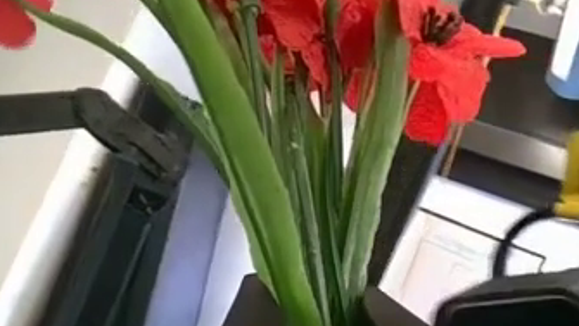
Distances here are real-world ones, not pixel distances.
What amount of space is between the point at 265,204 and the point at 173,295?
10.631ft

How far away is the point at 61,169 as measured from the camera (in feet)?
9.330

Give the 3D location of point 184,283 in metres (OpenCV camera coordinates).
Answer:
(-0.613, 0.708, 3.248)

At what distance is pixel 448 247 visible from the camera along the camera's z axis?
2.803 metres

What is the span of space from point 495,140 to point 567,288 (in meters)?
2.846

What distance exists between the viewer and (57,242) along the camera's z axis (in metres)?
2.956

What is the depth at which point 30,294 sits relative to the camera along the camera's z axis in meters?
2.913

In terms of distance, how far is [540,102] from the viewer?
2780 mm

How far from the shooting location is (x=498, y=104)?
284.1 centimetres

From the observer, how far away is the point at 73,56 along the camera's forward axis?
9.660ft

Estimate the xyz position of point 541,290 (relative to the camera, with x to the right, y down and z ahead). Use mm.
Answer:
(69, 35, 149)

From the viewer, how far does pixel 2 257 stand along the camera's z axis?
2.837 meters

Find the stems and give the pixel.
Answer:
(299, 250)
